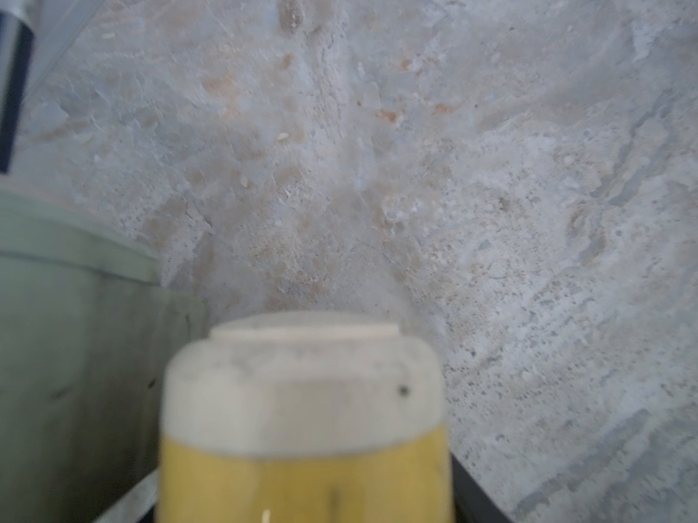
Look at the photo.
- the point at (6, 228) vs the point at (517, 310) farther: The point at (517, 310)
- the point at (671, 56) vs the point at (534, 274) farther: The point at (671, 56)
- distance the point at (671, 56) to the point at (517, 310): 151 millimetres
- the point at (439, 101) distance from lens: 145 millimetres
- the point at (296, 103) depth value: 137 millimetres
